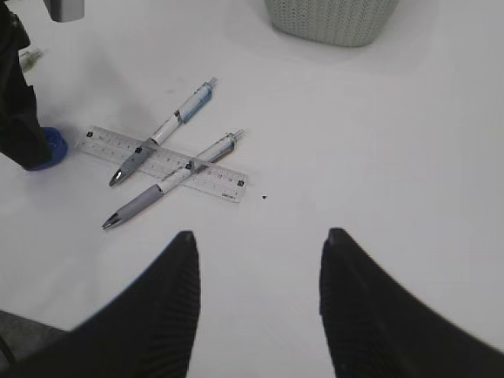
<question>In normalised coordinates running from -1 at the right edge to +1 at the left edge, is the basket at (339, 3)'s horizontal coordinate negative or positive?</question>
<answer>Negative.</answer>
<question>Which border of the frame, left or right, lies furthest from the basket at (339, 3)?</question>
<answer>Left.</answer>
